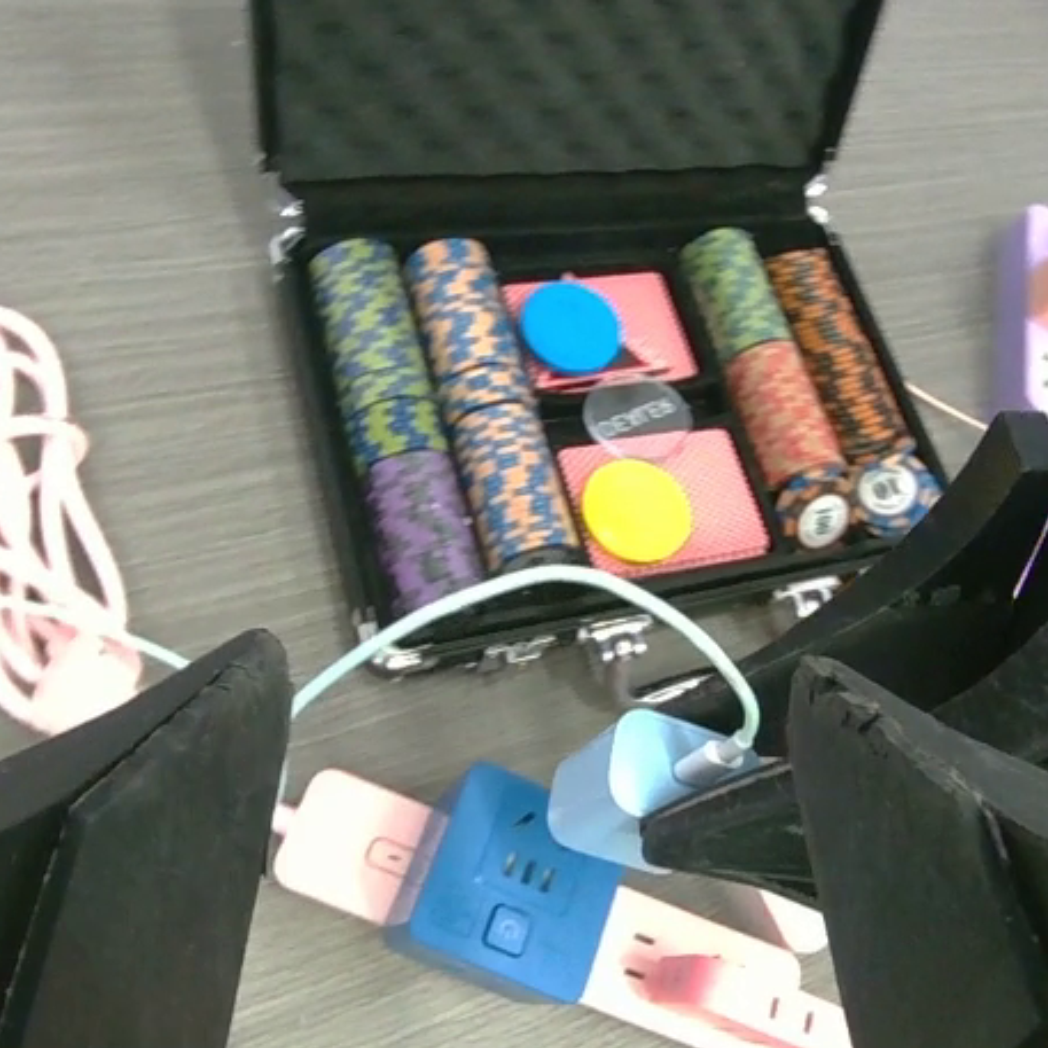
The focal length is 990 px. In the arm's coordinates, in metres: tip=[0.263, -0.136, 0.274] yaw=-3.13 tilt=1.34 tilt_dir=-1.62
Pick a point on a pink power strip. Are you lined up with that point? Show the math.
Pink power strip: pixel (356, 826)
Spot straight below the gripper: (372, 886)
Offset right in the picture: about -0.007 m
Offset up in the picture: about 0.020 m
Picture right, in the arm's axes = (cos(yaw), sin(yaw)) = (cos(-3.13), sin(-3.13)) = (-1.000, -0.012)
Picture up, in the arm's axes = (-sin(yaw), cos(yaw)) = (0.012, -1.000)
Move = offset right * picture right + offset up * picture up = -0.007 * (-1.000, -0.012) + 0.020 * (0.012, -1.000) = (0.007, -0.020) m
Target = tip + move = (0.263, -0.136) + (0.007, -0.020) = (0.270, -0.156) m
Length of the move = sqrt(0.007^2 + (-0.020)^2) = 0.021 m
Lined up (within 0.02 m)? 0.021 >= 0.02, so no
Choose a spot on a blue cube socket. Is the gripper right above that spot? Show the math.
Blue cube socket: pixel (503, 900)
Spot straight below the gripper: (372, 886)
Offset right in the picture: about 0.035 m
Offset up in the picture: about -0.010 m
Picture right, in the arm's axes = (cos(yaw), sin(yaw)) = (cos(-3.13), sin(-3.13)) = (-1.000, -0.012)
Picture up, in the arm's axes = (-sin(yaw), cos(yaw)) = (0.012, -1.000)
Move = offset right * picture right + offset up * picture up = 0.035 * (-1.000, -0.012) + (-0.010) * (0.012, -1.000) = (-0.035, 0.010) m
Target = tip + move = (0.263, -0.136) + (-0.035, 0.010) = (0.228, -0.126) m
Length of the move = sqrt((-0.035)^2 + 0.010^2) = 0.036 m
Lined up (within 0.02 m)? 0.036 >= 0.02, so no
